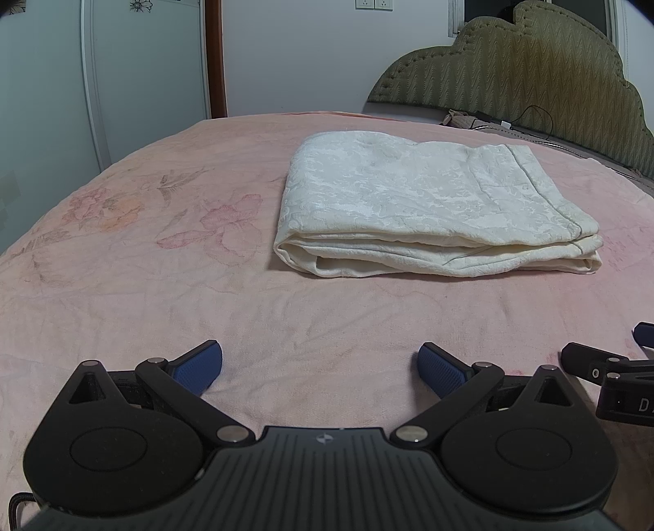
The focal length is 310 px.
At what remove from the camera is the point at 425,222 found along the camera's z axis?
18.5 centimetres

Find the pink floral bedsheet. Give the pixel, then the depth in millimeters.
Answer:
(164, 266), 192 millimeters

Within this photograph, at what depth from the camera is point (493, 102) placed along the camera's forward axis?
1.168 meters

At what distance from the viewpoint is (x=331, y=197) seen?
0.697 feet

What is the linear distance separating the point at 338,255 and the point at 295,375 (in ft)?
0.256

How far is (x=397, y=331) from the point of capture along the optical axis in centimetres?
15.7

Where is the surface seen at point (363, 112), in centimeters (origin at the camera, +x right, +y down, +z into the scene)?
(17.5, -80.3, 136.6)

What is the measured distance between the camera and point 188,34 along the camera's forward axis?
3.270ft

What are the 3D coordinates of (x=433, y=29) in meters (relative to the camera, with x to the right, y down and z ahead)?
(0.501, -1.174, 1.052)

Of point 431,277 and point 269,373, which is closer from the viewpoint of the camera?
point 269,373

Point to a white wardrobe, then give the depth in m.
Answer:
(102, 82), 0.611 m

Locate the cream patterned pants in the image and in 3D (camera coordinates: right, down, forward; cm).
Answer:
[429, 204], at (7.6, -5.2, 21.9)

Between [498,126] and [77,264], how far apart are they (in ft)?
4.884

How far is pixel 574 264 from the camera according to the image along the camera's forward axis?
0.643 ft

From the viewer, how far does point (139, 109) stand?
837 millimetres

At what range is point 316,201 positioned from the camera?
8.07 inches

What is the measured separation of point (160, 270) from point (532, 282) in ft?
0.868

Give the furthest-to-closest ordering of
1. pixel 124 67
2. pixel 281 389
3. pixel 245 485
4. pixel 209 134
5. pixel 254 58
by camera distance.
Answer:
1. pixel 254 58
2. pixel 124 67
3. pixel 209 134
4. pixel 281 389
5. pixel 245 485

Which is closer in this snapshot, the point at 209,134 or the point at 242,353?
the point at 242,353

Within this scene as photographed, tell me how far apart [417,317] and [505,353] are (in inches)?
2.18

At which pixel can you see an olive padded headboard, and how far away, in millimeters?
(531, 74), 1026 millimeters
